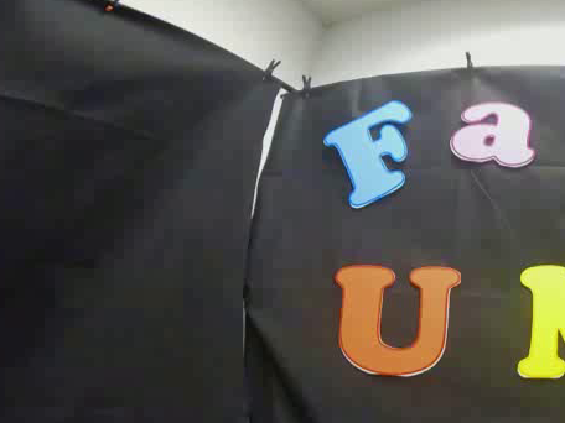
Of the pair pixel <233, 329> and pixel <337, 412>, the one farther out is pixel <233, 329>.
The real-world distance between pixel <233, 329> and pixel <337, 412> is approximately thirty-six centimetres.
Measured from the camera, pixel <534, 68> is ninety-seven centimetres away.
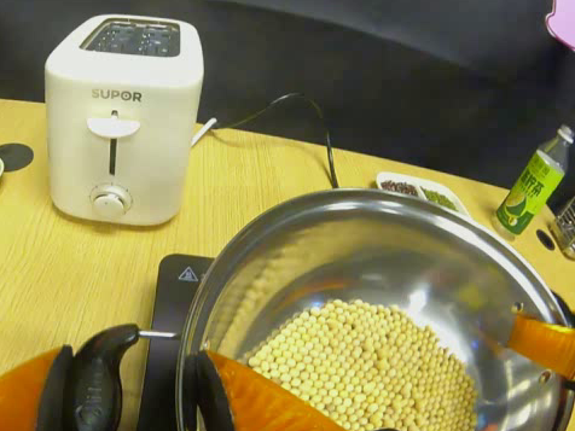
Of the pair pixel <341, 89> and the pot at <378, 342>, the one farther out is pixel <341, 89>.
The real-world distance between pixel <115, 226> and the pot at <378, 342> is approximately twenty-four centimetres.
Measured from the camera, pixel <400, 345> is twenty-five centimetres away.
